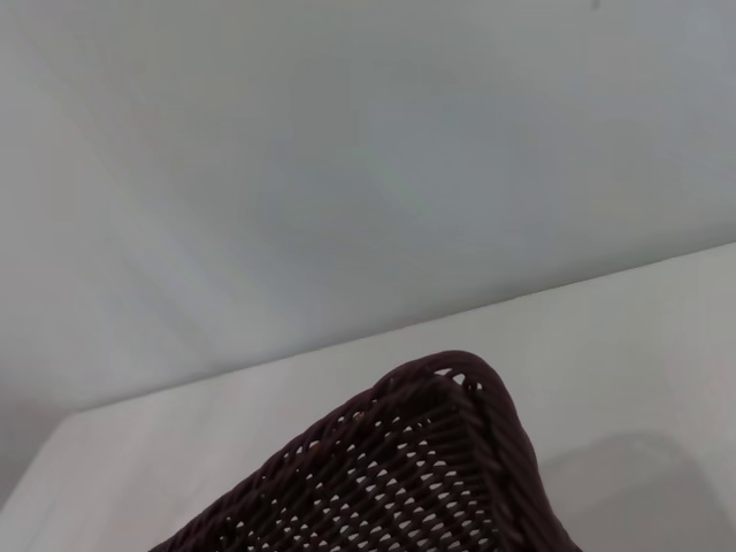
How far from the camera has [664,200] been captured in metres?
0.421

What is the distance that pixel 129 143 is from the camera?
0.472m

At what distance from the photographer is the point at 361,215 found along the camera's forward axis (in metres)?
0.485

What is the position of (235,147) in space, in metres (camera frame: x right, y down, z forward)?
(-0.092, -0.085, 0.457)

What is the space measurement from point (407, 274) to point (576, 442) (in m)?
0.187

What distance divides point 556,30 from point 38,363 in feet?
2.026

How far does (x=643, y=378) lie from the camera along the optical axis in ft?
1.286

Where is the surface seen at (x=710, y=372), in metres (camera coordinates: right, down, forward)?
(0.176, 0.050, 0.370)

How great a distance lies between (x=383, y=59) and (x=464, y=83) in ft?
0.150

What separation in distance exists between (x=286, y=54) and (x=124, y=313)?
33.6 centimetres

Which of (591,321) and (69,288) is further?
(69,288)

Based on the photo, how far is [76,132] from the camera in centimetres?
47.5

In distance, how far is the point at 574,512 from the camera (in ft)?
1.173

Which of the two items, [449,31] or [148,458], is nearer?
[449,31]

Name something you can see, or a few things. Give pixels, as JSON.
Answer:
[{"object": "basket", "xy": [403, 483]}]

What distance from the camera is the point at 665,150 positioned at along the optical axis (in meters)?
0.393

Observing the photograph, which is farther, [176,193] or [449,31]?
[176,193]

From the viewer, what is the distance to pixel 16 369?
2.445 feet
